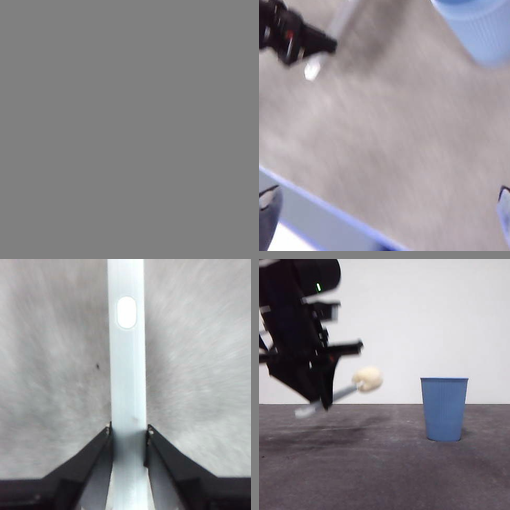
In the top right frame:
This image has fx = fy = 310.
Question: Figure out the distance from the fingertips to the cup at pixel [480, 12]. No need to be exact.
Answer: Approximately 19cm

